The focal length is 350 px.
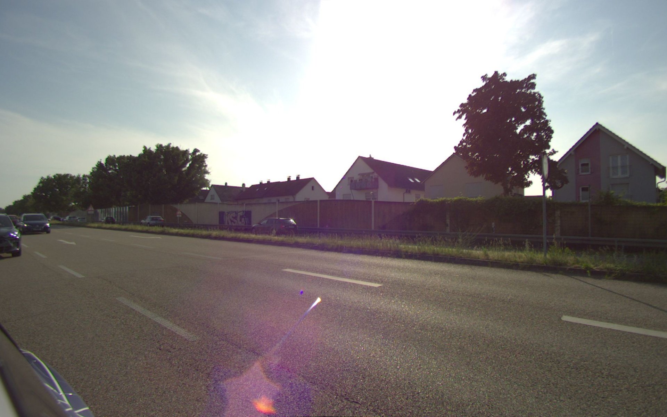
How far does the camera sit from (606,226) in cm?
1669

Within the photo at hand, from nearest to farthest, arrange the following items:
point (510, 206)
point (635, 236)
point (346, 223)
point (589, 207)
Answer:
1. point (635, 236)
2. point (589, 207)
3. point (510, 206)
4. point (346, 223)

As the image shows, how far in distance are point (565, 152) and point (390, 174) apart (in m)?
23.6

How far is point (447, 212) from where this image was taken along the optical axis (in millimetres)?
22251

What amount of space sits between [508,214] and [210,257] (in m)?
16.5

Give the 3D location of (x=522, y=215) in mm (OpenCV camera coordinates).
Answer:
(10783, 423, 19250)

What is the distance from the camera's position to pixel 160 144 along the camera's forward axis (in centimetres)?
6618

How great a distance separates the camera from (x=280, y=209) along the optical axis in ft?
113

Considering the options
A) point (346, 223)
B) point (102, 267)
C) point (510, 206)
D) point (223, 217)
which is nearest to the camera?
point (102, 267)

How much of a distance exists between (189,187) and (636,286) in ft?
219

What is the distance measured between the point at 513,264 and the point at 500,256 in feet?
1.64

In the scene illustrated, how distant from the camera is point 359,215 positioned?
27.3 meters

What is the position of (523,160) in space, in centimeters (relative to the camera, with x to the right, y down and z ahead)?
(1486, -347, 2643)

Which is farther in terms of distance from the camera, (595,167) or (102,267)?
(595,167)

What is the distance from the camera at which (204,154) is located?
6946cm

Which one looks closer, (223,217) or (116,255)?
(116,255)

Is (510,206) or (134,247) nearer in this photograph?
(134,247)

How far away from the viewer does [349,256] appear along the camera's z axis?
35.8ft

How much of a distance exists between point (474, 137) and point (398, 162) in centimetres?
3947

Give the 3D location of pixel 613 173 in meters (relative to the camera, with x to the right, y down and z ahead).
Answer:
(27.30, -3.13, 33.20)

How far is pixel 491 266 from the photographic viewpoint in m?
8.69

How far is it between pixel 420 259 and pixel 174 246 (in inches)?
402

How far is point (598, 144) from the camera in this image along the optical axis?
111ft
